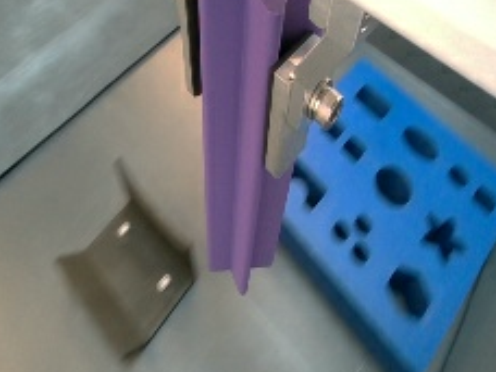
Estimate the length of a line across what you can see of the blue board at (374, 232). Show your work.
Physical span ≈ 22.9 cm
Endpoints: (326, 289), (457, 138)
Apparent span = √((457 - 326)² + (289 - 138)²) = 200 px
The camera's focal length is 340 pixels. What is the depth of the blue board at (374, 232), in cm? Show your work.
Distance = focal length · physical span / apparent span = 340 · 22.9 / 200 = 38.9 cm
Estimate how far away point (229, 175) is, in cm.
16.2
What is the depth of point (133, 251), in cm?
41.4
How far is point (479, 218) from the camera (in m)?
0.381
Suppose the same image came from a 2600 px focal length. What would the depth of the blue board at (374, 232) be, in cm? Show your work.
Distance = focal length · physical span / apparent span = 2600 · 22.9 / 200 = 297.7 cm
